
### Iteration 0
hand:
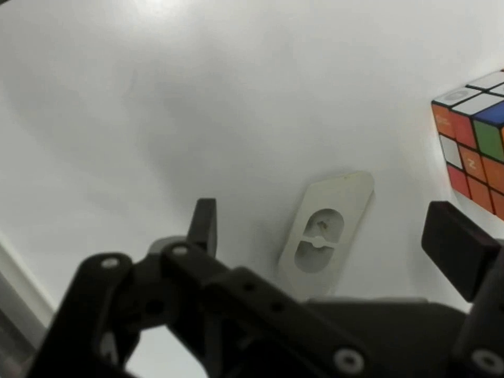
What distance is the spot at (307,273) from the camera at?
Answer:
Depth: 23.4 cm.

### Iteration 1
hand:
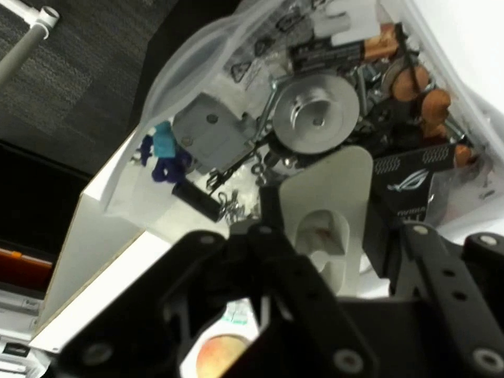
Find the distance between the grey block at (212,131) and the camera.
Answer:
It's about 19.1 cm away.
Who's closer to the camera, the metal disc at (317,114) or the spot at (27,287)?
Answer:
The metal disc at (317,114) is in front.
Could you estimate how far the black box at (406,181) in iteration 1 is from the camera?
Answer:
Its depth is about 21.7 cm.
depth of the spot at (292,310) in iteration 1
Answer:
It's roughly 8.3 cm from the lens.
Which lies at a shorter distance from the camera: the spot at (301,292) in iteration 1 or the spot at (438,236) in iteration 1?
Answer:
The spot at (301,292) in iteration 1, by the look of it.
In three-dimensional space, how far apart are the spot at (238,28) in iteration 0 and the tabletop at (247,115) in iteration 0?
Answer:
Roughly 4.3 cm.
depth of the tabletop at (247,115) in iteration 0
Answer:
I'd estimate 20.7 cm.
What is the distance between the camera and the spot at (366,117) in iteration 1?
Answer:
It's 20.3 cm away.
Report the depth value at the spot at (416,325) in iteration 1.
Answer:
Approximately 8.8 cm.
